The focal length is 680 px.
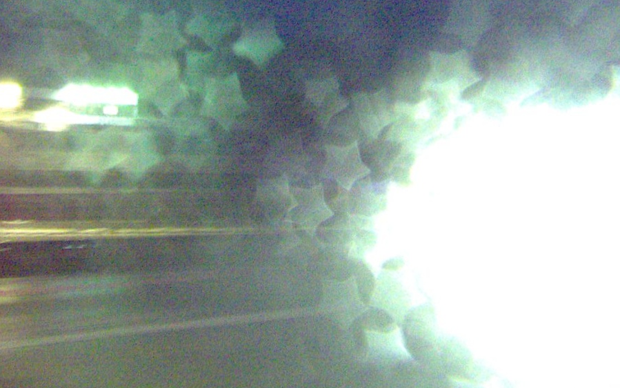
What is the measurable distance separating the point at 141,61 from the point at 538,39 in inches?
667

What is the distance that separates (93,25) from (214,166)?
68.4ft

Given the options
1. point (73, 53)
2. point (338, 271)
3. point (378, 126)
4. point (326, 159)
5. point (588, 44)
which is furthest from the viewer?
point (326, 159)

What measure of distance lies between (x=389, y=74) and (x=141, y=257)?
2850 centimetres

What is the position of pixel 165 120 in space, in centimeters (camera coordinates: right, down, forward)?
(-571, -276, 2616)

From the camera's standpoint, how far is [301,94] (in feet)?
97.7

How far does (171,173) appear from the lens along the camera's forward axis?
143 feet

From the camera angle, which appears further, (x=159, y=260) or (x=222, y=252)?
(x=222, y=252)

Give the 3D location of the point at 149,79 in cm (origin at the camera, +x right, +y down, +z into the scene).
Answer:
(-643, -434, 2630)

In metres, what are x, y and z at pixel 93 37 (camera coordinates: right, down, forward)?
(-8.46, -5.85, 25.40)

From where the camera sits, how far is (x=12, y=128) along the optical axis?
24.0 meters

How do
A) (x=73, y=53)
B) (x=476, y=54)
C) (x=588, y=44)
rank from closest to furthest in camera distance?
(x=588, y=44) < (x=73, y=53) < (x=476, y=54)

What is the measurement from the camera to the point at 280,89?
29.9 m

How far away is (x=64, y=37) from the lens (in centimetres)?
2358

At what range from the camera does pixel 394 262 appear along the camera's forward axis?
836 cm

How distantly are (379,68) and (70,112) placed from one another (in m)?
15.9

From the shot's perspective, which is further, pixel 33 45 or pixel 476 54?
pixel 476 54

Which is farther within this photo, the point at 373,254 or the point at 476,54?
the point at 476,54

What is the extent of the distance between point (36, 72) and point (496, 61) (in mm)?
43303

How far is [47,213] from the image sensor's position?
803 cm

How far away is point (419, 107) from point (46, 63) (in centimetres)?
1863

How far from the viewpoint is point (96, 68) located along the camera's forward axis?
2522 centimetres

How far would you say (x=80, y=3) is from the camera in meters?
25.2
